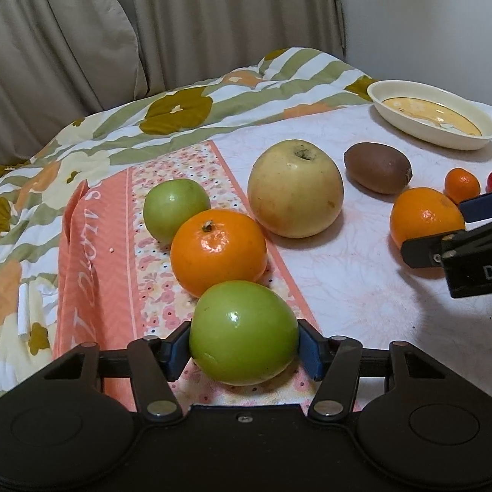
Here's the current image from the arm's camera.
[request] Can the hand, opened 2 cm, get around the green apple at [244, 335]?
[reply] no
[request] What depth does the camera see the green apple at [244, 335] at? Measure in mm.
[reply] 121 mm
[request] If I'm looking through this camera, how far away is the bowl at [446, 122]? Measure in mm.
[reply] 294 mm
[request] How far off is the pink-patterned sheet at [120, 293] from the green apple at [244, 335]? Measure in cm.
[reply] 13 cm
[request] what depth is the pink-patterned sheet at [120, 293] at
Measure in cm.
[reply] 20 cm
